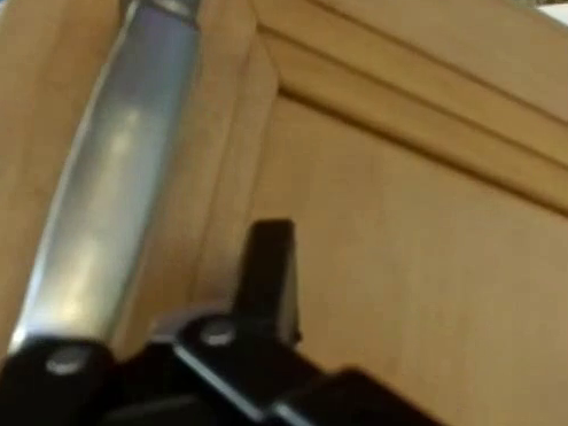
Prompt: Calculate the distance from the spot at pixel x=67, y=374 to the spot at pixel x=300, y=404. Give it in mm.
Response: 31mm

Prompt: Distance, the spot at pixel x=1, y=40 to the spot at pixel x=241, y=53? Give it in mm.
Response: 48mm

Prompt: whats closer to the camera the spot at pixel x=1, y=40 or the spot at pixel x=358, y=386
Response: the spot at pixel x=358, y=386

Prompt: How far away does the spot at pixel x=300, y=404 sit from the point where this was shot? Give it in mm.
Response: 94mm

Prompt: Guess how far the spot at pixel x=241, y=53 is from the lens. Give it in mm.
Response: 178mm

